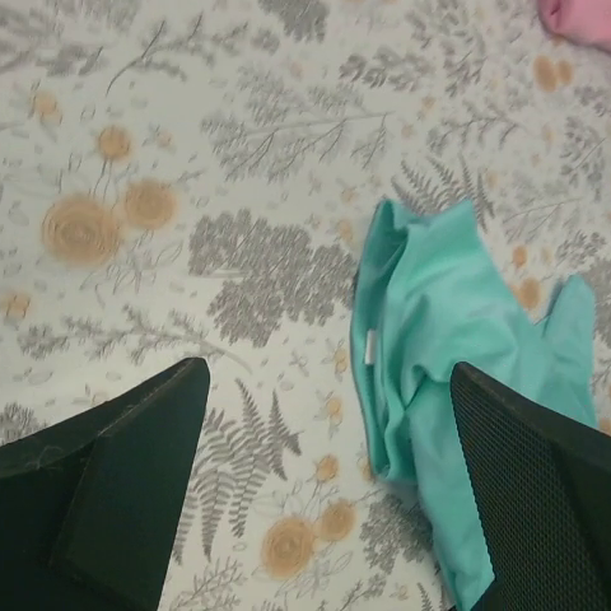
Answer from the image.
[request] As the camera sees it, how much left or right, up or down, and forward or back does the patterned table cover @ (163, 175) need to travel to get to the white tag @ (372, 334)? (Unit: centimetres)
[reply] 13.2 right, 9.9 down, 7.1 forward
[request] Would the gripper have to move left to line up with the teal t-shirt @ (434, 304)? Reply YES or NO.
[reply] NO
